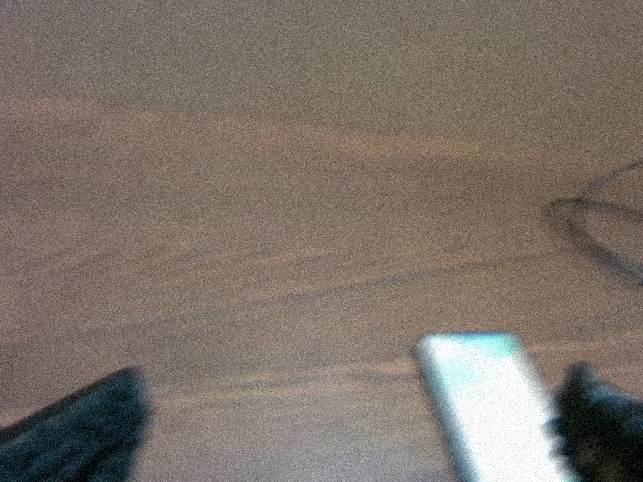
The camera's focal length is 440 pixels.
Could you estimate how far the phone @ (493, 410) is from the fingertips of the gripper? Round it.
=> 8 inches
